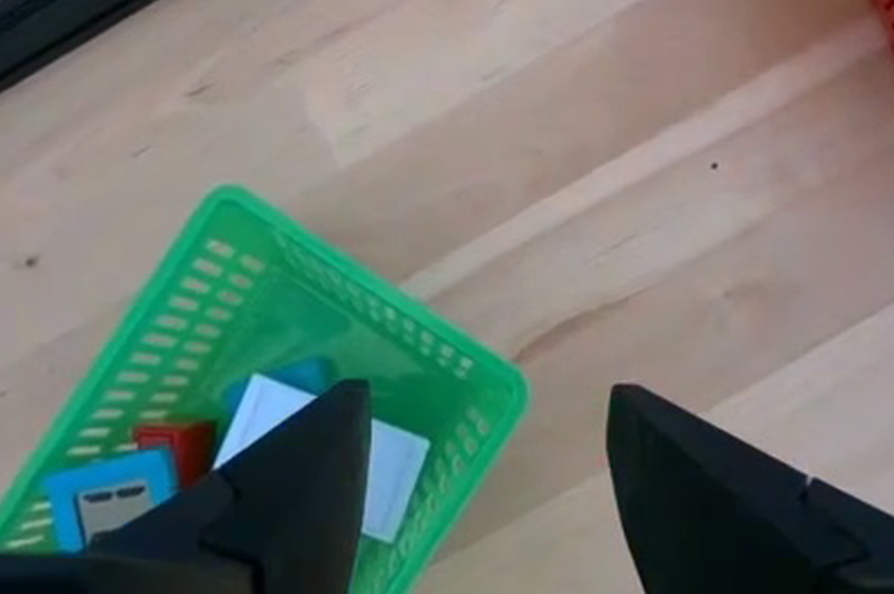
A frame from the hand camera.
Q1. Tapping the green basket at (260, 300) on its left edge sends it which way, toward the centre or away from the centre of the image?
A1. Toward the centre

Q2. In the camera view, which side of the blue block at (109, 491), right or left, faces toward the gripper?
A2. Right

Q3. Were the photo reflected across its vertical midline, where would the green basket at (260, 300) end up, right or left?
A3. Right

